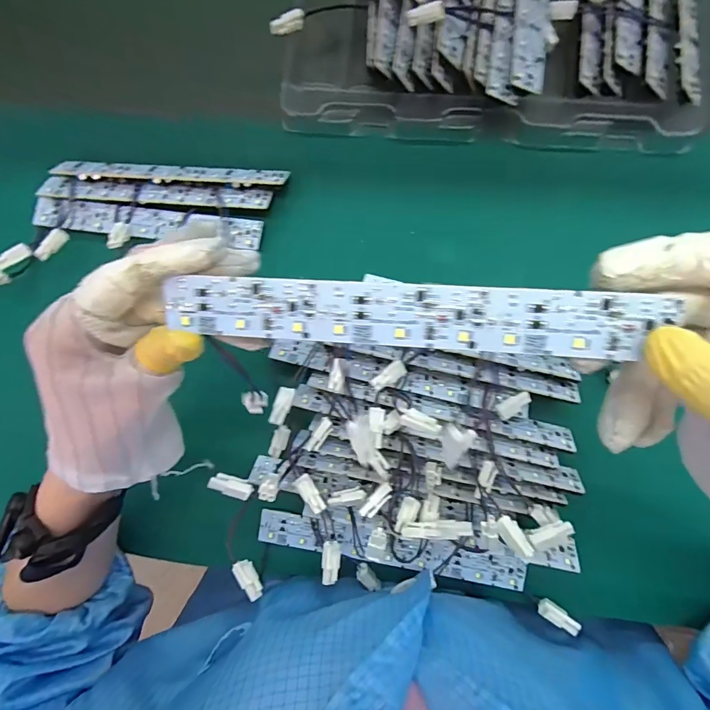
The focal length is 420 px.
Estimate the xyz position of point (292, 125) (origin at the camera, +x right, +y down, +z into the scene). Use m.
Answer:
(-0.051, -0.189, 0.349)

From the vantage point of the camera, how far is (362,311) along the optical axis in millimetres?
163

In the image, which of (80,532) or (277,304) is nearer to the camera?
(277,304)

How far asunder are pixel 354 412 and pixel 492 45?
0.289 meters

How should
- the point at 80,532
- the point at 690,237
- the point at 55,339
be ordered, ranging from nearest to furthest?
1. the point at 690,237
2. the point at 55,339
3. the point at 80,532

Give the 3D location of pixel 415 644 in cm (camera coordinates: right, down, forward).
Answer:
(3.1, 14.7, 21.5)

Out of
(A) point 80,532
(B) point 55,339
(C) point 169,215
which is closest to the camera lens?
(B) point 55,339

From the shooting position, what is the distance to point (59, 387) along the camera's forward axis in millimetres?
181

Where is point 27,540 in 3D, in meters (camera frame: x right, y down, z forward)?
(-0.178, 0.101, 0.230)

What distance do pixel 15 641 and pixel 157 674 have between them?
0.085 metres

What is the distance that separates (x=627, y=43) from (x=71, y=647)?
576mm

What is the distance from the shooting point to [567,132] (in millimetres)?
317

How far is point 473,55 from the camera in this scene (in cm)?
31.4

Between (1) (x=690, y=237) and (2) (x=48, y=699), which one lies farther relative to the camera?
(2) (x=48, y=699)

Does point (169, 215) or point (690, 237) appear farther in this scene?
point (169, 215)

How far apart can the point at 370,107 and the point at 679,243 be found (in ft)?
0.881

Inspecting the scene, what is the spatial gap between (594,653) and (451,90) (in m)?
0.424

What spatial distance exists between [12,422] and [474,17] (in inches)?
17.45

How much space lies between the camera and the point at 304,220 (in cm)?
34.4

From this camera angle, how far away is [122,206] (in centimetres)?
35.3

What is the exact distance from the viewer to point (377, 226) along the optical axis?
34.8 cm

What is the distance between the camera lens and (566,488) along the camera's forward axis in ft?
0.944

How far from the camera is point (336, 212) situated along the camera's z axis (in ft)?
1.127
